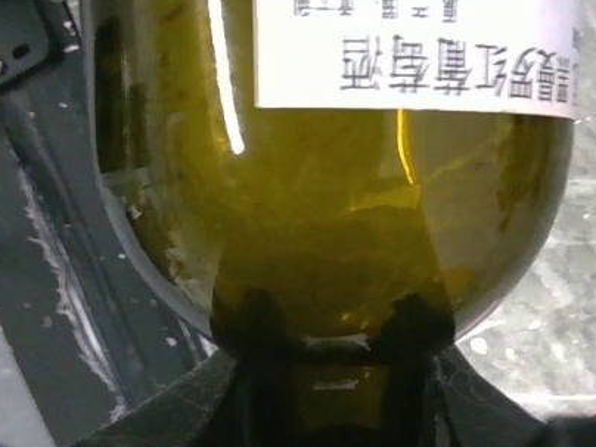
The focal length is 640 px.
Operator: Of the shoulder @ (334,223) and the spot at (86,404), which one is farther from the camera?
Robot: the spot at (86,404)
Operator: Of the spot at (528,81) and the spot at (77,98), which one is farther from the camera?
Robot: the spot at (77,98)
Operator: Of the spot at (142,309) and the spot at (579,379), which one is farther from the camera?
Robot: the spot at (142,309)
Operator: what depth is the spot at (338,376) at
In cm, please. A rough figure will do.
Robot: 10 cm
